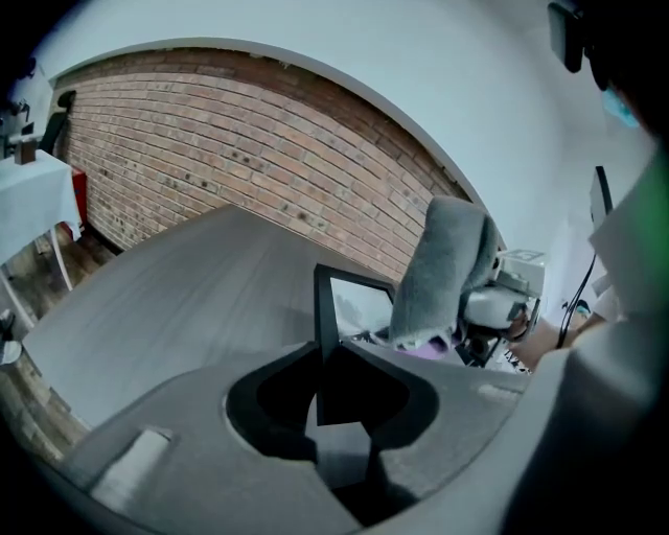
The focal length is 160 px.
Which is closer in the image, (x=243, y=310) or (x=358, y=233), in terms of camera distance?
(x=243, y=310)

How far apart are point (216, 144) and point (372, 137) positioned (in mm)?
710

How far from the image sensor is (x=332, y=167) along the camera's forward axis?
644 mm

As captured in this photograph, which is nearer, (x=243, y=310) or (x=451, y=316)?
(x=451, y=316)

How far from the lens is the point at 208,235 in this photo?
39.6 cm

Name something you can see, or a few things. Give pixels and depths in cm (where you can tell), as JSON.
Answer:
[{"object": "dark grey table", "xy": [178, 281]}, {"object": "folded grey cloth", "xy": [444, 273], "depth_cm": 9.6}]

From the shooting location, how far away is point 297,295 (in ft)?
1.346

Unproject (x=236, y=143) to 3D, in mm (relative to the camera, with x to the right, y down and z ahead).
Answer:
(-423, -543, 535)

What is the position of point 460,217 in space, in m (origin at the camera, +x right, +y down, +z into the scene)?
(0.103, -0.039, 0.104)

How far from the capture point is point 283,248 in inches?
22.95

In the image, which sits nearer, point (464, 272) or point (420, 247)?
point (464, 272)

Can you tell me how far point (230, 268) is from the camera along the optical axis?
1.149ft

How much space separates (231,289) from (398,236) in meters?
0.829

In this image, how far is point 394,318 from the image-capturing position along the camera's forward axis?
0.108 m

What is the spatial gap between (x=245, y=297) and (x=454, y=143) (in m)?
0.971

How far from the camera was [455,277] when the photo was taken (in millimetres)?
94

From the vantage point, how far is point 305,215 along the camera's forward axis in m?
0.738

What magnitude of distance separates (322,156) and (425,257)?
27.73 inches
